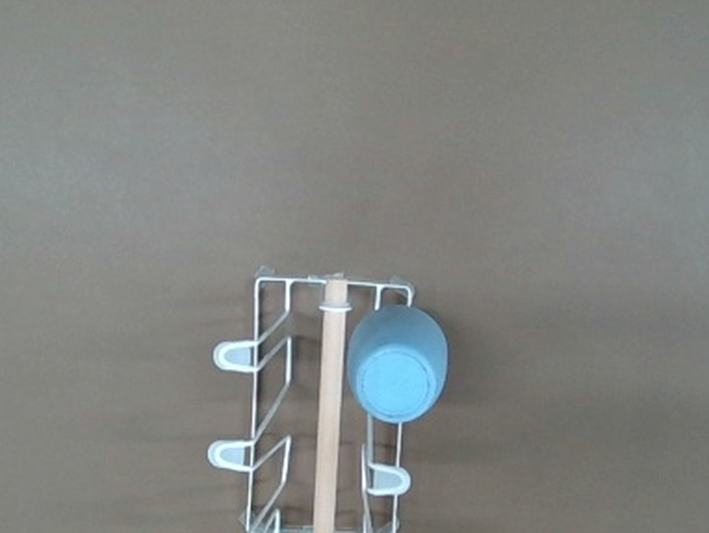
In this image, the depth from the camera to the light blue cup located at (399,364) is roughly four hundred sixty-three millimetres.
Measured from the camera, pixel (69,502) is six hundred twenty-five millimetres away.
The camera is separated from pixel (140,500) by six hundred twenty-seven millimetres.
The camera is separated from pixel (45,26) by six hundred five millimetres.
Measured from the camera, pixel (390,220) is six hundred twenty millimetres away.
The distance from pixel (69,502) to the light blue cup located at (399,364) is three hundred sixty millimetres.
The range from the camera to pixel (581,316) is six hundred twenty-eight millimetres.
